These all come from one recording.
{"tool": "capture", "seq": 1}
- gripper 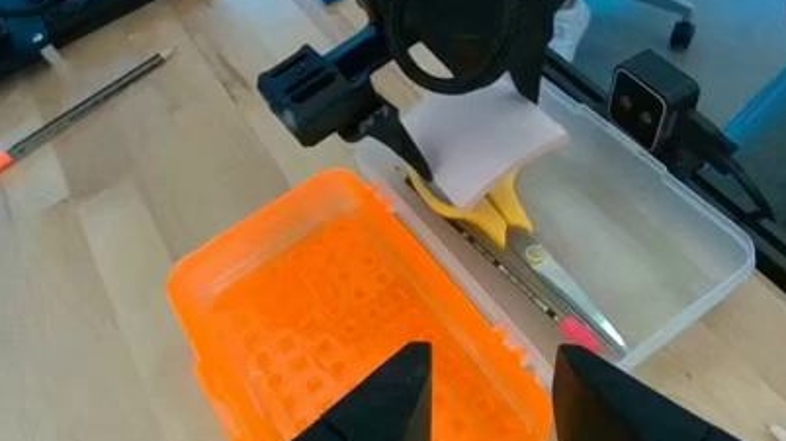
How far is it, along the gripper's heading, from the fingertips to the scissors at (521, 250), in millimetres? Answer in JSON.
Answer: {"answer_mm": 267}
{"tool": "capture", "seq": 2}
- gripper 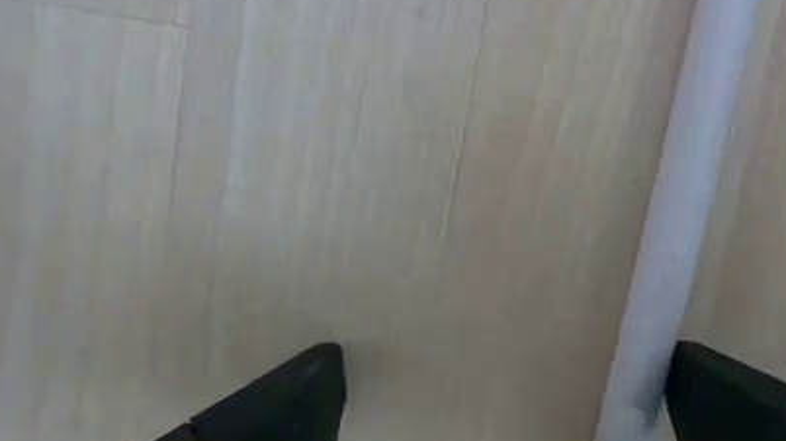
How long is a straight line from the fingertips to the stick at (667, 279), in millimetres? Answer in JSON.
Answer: {"answer_mm": 33}
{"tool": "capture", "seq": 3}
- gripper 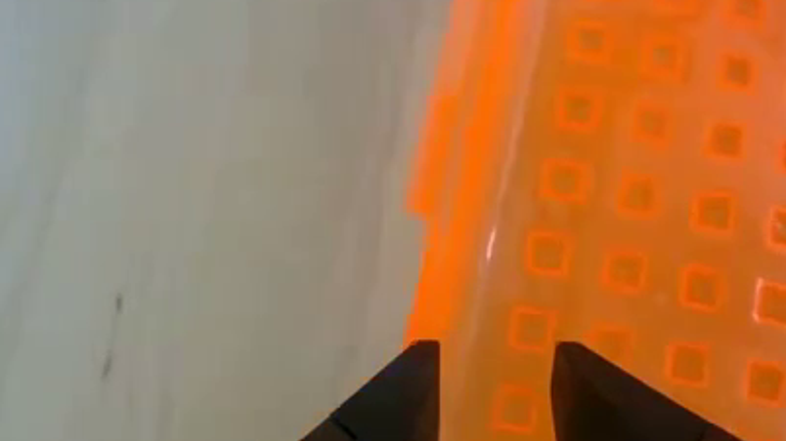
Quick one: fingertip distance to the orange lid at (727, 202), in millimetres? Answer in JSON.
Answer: {"answer_mm": 77}
